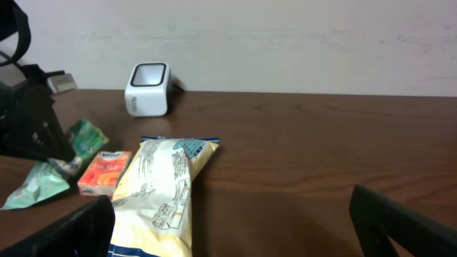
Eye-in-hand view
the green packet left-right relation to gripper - Left.
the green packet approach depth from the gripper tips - 166 mm.
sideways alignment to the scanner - 164 mm to the left.
